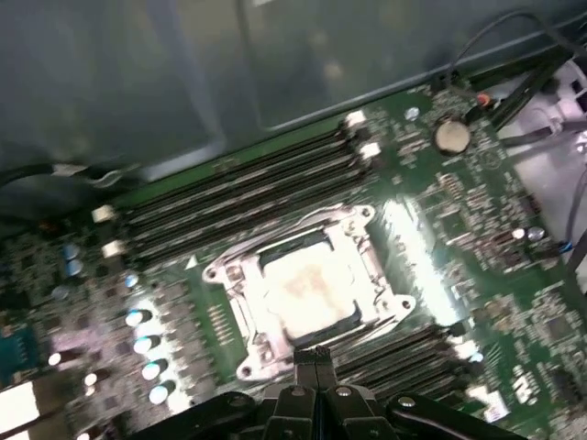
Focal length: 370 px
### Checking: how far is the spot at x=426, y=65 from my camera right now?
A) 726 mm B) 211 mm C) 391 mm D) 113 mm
B) 211 mm

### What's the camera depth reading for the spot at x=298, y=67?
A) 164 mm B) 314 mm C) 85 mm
A) 164 mm

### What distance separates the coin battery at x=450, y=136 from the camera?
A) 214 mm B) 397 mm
A) 214 mm

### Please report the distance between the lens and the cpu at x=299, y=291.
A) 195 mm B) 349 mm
A) 195 mm

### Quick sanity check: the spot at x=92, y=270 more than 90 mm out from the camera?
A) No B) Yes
B) Yes

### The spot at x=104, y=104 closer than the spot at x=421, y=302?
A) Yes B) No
A) Yes

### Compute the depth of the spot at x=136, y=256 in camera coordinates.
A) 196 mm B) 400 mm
A) 196 mm

